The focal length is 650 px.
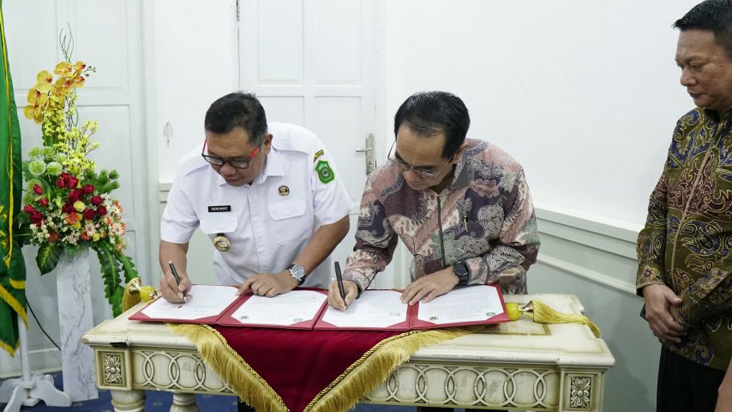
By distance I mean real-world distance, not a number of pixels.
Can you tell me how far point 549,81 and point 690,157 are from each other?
3.72 feet

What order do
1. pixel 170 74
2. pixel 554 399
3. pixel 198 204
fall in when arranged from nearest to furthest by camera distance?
1. pixel 554 399
2. pixel 198 204
3. pixel 170 74

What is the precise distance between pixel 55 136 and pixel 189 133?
30.6 inches

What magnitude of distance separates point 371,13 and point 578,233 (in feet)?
6.59

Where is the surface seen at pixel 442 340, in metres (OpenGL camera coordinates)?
(0.18, -0.32, -1.58)

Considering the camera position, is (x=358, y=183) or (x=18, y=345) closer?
(x=18, y=345)

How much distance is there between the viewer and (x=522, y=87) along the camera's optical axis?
2901 millimetres

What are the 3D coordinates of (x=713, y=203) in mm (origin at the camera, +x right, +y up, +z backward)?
(819, 6, -1548)

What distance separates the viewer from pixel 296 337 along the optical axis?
1610 mm

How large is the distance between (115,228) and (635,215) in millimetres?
2276

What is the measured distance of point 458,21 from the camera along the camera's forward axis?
3299 mm

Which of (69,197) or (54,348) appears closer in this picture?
(69,197)

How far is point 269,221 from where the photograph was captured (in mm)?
2178

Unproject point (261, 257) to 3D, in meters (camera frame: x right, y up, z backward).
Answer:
(-0.35, -0.17, -2.20)

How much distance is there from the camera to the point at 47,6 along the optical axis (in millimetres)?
3360

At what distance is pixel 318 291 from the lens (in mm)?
1963

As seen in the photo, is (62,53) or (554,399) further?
(62,53)

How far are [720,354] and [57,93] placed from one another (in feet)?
9.10

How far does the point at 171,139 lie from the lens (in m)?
3.59

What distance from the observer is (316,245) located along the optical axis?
2143 mm

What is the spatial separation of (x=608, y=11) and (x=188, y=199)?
5.42ft

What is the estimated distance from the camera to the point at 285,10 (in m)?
3.74

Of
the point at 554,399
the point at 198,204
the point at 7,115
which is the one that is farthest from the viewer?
the point at 7,115
